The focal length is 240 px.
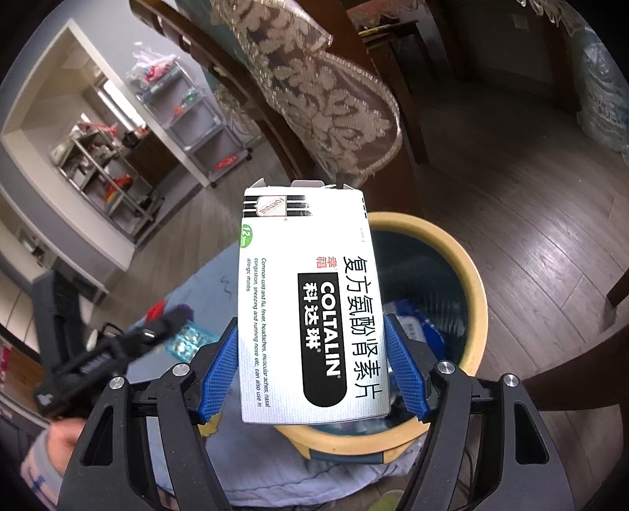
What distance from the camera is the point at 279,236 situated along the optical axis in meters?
0.124

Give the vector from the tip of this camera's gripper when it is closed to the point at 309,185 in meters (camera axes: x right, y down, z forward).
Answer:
(-0.004, -0.082, 0.013)

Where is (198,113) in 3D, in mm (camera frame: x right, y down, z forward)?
(-776, -976, 1264)

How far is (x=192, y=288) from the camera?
0.443m

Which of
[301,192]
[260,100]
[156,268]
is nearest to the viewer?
[301,192]

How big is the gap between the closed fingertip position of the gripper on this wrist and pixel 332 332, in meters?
0.023

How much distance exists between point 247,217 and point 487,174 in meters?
0.711

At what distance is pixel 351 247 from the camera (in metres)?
0.125

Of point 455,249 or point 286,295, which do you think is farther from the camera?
point 455,249

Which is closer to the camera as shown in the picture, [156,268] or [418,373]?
[418,373]

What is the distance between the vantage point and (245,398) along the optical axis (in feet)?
0.306

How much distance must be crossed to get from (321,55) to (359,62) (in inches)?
3.00

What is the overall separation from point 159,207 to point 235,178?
147.7 centimetres

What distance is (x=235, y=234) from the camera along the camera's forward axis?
97.0 cm

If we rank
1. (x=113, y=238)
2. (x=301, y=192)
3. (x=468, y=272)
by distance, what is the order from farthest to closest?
(x=113, y=238)
(x=468, y=272)
(x=301, y=192)

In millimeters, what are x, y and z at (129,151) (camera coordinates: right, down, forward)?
(-2650, -1559, 2445)

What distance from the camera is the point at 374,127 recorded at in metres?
0.202

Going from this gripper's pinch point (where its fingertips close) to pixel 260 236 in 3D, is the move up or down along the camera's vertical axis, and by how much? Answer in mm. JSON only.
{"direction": "up", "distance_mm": 49}

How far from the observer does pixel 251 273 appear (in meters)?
0.116

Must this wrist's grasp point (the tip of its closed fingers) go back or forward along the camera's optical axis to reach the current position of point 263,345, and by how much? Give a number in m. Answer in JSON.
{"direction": "back", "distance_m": 0.026}

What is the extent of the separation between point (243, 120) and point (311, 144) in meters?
0.753

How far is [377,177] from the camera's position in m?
0.290

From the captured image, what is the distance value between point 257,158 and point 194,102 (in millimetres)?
570

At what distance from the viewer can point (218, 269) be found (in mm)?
425

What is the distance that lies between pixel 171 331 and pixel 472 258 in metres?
0.544

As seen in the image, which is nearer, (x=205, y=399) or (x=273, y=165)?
(x=205, y=399)

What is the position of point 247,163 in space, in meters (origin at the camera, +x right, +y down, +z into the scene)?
(-0.436, -0.628, 1.443)
